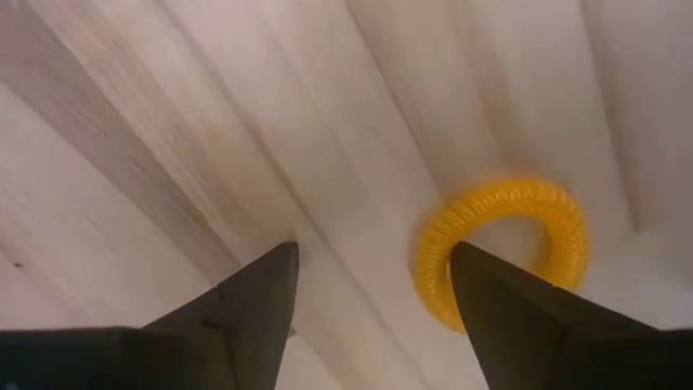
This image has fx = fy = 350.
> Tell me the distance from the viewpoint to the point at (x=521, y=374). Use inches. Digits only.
2.8
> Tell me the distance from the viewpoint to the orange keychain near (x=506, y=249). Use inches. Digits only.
4.5
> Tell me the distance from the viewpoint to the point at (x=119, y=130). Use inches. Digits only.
3.7
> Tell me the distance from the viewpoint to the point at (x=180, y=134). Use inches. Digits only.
3.7
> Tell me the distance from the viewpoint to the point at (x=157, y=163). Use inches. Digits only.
3.8
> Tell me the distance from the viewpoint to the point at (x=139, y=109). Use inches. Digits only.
3.6
